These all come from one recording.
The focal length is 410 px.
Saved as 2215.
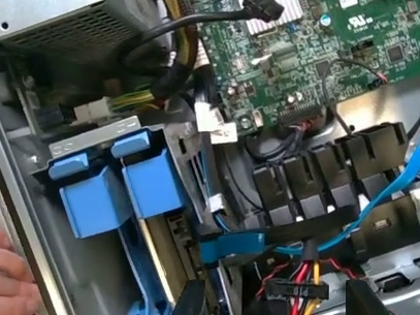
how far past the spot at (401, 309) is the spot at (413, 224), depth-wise 33 mm.
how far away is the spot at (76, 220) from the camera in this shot 200 mm.
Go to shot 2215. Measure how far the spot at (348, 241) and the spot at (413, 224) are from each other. 43 mm.
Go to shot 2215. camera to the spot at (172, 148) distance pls 195 mm.
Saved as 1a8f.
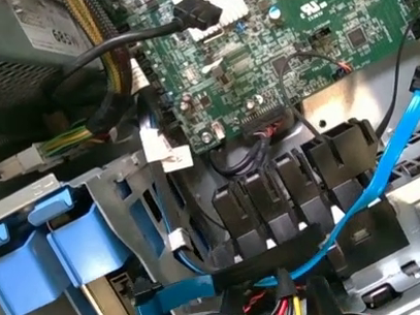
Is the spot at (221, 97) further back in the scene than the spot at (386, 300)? Yes.
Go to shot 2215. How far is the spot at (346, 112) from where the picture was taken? 332 mm.
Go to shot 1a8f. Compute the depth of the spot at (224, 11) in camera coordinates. 278 mm.
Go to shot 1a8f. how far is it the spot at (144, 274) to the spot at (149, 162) 75 mm.
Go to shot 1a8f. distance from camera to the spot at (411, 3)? 277 mm.
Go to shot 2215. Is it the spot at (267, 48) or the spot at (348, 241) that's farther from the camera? The spot at (267, 48).
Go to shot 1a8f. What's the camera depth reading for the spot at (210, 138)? 302 mm.
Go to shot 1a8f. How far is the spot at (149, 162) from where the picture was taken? 243 mm.
